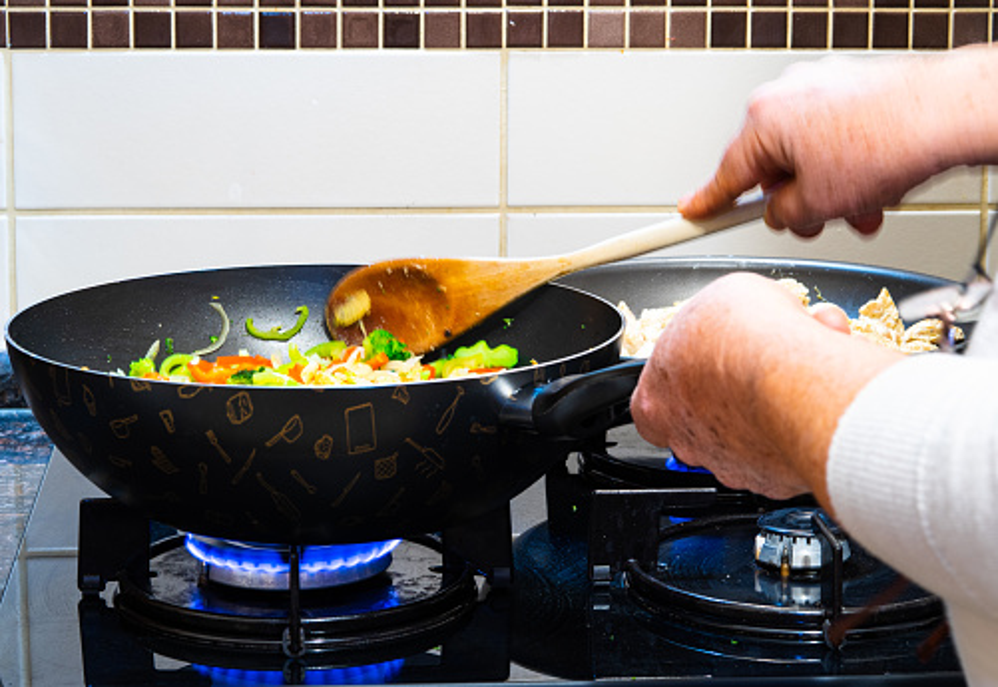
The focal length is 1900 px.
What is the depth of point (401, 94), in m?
1.211
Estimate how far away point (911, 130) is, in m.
0.690
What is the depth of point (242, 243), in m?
1.226
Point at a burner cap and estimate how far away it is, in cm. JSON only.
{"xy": [277, 562], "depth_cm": 81.0}
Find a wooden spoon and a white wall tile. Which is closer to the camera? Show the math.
Wooden spoon: at (485, 283), depth ≈ 92.9 cm
White wall tile: at (255, 128), depth ≈ 121.1 cm
Compare the depths: 92.9 < 121.1
Answer: wooden spoon
